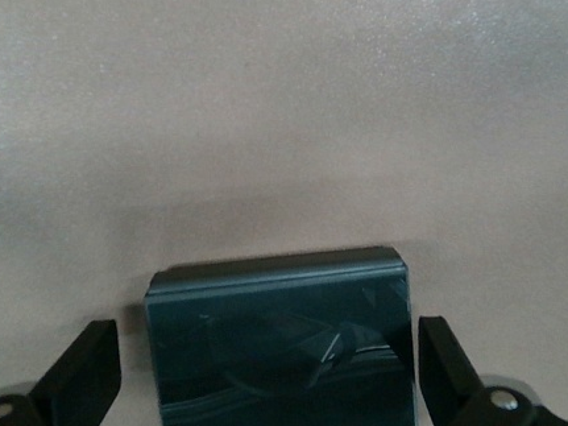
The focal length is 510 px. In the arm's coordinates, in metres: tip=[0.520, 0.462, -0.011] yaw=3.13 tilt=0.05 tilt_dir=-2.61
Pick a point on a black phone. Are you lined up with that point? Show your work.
Black phone: at (280, 344)
Where the gripper would land: (268, 327)
Offset right in the picture ≈ 0.003 m
Offset up in the picture ≈ 0.009 m, ignoring height (the point only appears below the landing spot because of the viewpoint)
Picture right, in the arm's axes = (cos(yaw), sin(yaw)) = (cos(3.13), sin(3.13)) = (-1.000, 0.012)
Picture up, in the arm's axes = (-sin(yaw), cos(yaw)) = (-0.012, -1.000)
Move = offset right × picture right + offset up × picture up = 0.003 × (-1.000, 0.012) + 0.009 × (-0.012, -1.000) = (-0.003, -0.009) m
Goal = tip + move = (0.520, 0.462) + (-0.003, -0.009) = (0.517, 0.453) m
Length of the move = √((-0.003)² + (-0.009)²) = 0.009 m
Lined up (within 0.02 m)? 0.009 < 0.02, so yes
